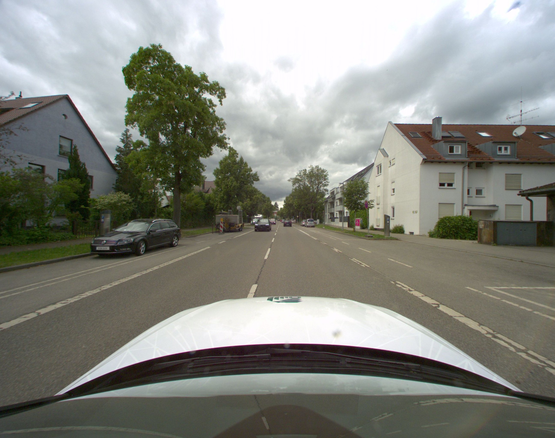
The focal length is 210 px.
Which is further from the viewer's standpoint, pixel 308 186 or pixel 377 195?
pixel 308 186

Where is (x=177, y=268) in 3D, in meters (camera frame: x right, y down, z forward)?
(-3.23, 1.56, 6.43)

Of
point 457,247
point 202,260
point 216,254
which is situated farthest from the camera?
point 457,247

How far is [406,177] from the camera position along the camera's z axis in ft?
68.0

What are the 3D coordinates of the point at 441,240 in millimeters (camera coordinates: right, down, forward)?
(11008, 1506, 14261)

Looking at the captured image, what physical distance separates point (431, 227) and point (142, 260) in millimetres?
21282

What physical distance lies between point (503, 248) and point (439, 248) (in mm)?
2607

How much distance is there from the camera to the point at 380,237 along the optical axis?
52.8 ft

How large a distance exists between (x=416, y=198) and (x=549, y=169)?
37.3ft

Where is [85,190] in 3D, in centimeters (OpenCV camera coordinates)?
(-1601, -218, 1701)

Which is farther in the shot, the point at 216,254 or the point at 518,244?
the point at 518,244

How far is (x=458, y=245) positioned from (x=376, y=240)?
4662 mm

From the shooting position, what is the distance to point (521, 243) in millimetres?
11285

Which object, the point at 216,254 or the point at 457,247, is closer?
the point at 216,254

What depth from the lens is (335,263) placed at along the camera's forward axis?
729 cm

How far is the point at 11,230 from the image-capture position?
9.89 m

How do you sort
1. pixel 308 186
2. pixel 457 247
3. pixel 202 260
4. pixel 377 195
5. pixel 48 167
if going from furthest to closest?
1. pixel 308 186
2. pixel 377 195
3. pixel 48 167
4. pixel 457 247
5. pixel 202 260

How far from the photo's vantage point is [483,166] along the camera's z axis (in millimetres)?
19044

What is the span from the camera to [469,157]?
18303mm

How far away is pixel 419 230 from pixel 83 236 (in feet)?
85.1

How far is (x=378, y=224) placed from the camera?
25442 millimetres

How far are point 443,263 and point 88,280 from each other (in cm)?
1057

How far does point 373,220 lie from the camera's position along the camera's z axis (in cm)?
2842
